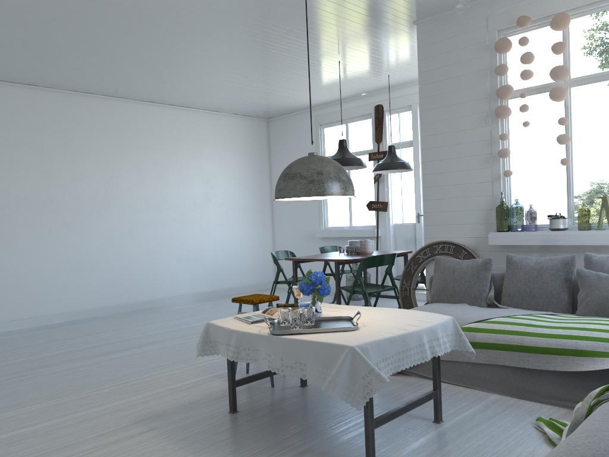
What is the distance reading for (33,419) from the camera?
13.3 ft

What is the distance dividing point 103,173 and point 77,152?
1.75 feet

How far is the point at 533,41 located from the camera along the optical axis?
17.4 feet

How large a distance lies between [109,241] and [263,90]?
12.0 feet

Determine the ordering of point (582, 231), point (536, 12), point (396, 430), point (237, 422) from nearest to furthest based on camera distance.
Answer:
point (396, 430) → point (237, 422) → point (582, 231) → point (536, 12)

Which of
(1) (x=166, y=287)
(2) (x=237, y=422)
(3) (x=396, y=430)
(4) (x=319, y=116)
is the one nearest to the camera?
(3) (x=396, y=430)

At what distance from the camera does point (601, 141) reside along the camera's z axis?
491 cm

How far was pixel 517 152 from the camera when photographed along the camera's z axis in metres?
5.47

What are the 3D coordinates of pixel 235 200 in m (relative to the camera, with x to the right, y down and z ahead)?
(-1.42, -0.78, 10.82)

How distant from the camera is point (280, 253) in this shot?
26.4ft

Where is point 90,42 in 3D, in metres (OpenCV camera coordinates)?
(-2.57, -2.34, 6.31)

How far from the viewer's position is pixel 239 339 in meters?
3.55

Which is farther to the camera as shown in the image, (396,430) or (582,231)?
(582,231)

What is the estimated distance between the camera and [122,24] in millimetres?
5788

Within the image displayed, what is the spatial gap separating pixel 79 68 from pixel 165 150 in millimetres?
2559

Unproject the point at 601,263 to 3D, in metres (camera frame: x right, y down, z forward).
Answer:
(2.52, 0.21, 4.47)

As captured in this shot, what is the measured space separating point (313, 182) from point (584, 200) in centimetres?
302

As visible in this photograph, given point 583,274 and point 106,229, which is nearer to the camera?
point 583,274

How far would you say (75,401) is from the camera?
14.5 feet

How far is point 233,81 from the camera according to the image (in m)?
8.34

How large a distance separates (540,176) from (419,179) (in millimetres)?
3626

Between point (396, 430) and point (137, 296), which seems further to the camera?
point (137, 296)

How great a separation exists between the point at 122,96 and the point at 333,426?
7.28 metres
